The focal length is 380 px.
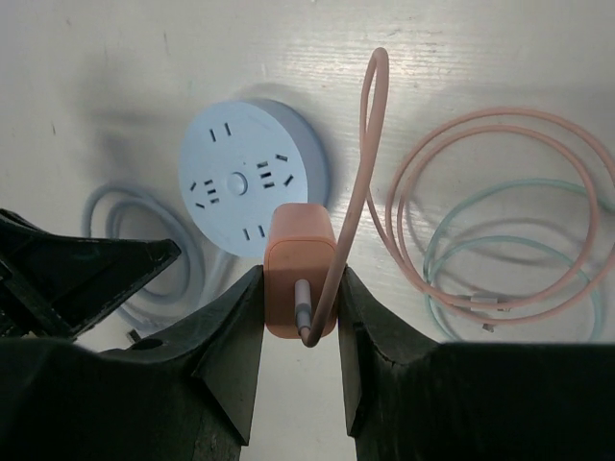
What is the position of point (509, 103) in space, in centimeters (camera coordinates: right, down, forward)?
(9.6, -6.2, 18.5)

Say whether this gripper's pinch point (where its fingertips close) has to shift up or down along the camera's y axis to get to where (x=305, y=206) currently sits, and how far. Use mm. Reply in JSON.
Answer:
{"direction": "up", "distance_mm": 28}

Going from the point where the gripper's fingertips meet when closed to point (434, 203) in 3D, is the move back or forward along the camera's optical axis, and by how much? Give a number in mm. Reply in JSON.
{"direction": "forward", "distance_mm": 67}

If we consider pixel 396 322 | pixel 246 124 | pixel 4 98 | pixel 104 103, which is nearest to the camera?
pixel 396 322

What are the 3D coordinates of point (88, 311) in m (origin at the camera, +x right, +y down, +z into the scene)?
(-0.144, 0.053, 0.238)

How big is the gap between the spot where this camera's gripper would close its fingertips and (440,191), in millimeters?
107

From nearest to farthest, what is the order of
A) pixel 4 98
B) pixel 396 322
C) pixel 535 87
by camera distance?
pixel 396 322, pixel 535 87, pixel 4 98

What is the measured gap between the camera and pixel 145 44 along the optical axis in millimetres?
273

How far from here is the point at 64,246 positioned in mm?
242

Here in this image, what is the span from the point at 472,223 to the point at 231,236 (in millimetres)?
151

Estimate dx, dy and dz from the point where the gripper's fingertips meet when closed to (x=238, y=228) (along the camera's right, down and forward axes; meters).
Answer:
(-0.045, -0.019, 0.099)

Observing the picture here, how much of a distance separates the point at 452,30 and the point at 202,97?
16.8 cm

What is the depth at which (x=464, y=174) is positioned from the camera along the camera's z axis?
0.672 ft

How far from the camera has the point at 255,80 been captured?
24.3 cm

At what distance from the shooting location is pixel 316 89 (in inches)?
8.93

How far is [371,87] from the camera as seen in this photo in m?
0.214

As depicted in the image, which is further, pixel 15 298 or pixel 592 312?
pixel 15 298

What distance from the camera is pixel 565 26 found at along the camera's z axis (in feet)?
0.549

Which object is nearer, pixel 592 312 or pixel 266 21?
pixel 592 312

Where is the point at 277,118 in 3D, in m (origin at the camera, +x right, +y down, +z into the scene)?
(-0.022, -0.063, 0.215)

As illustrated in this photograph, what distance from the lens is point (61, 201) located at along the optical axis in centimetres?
37.7

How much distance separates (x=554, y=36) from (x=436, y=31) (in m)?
0.053

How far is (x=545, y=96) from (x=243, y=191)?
0.559ft

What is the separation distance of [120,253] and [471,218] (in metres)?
0.224

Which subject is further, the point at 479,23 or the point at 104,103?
the point at 104,103

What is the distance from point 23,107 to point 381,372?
45.2 cm

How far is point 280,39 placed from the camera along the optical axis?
228 millimetres
